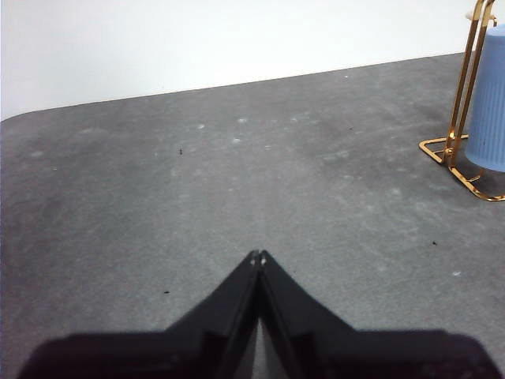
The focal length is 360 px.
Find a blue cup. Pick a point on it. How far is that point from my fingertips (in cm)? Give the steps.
Where the fingertips would meet: pixel (258, 262), depth: about 13.3 cm
Blue cup: pixel (484, 151), depth: about 31.2 cm
Forward = object depth - fingertip depth = 31.2 - 13.3 = 17.9 cm
Right of the fingertips: about 19.6 cm
Down from the fingertips: about -6.0 cm
Straight-line distance = sqrt(forward^2 + right^2 + down^2) = sqrt(17.9^2 + 19.6^2 + (-6.0)^2) = 27.2 cm
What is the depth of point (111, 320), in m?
0.27
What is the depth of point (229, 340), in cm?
7.7
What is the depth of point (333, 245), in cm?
30.9
